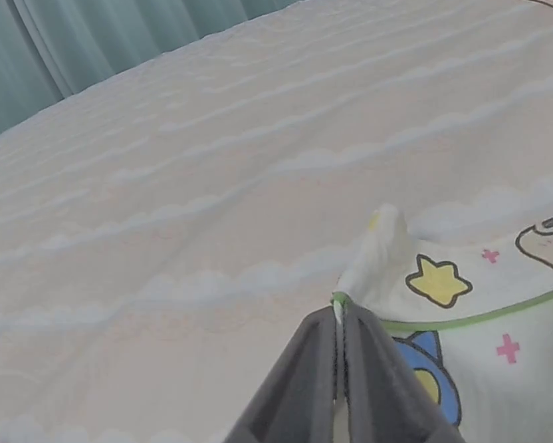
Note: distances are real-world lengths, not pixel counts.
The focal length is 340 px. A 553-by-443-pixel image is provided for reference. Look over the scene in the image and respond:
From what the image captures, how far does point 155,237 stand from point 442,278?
0.173 m

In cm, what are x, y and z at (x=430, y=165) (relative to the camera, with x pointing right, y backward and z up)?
(7.9, -16.5, 2.6)

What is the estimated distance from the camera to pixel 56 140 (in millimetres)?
584

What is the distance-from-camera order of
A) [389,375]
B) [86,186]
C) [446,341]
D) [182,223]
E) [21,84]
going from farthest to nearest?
[21,84] > [86,186] > [182,223] > [446,341] > [389,375]

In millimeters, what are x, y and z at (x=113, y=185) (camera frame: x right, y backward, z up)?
(-153, -312, 28)

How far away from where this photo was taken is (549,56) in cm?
18.0

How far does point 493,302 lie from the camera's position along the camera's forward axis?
0.318 feet

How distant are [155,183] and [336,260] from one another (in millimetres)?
185

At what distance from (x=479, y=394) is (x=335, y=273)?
0.075 m

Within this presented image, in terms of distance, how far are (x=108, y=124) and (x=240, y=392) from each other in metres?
0.493

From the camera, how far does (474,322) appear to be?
96 millimetres

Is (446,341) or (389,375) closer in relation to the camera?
(389,375)

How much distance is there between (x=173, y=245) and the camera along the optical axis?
0.208 meters

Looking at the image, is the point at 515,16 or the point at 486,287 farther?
the point at 515,16

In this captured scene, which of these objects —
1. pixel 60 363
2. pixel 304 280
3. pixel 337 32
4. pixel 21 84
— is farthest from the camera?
pixel 21 84

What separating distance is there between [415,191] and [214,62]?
497 mm

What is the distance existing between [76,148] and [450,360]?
54.1 cm

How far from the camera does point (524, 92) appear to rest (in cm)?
16.9

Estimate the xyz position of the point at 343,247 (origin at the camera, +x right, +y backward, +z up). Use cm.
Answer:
(3.0, -15.4, -1.2)

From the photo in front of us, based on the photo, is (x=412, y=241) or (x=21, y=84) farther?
(x=21, y=84)

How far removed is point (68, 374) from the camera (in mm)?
163

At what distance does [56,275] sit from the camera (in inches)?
9.31

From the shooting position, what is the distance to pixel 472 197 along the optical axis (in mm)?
139
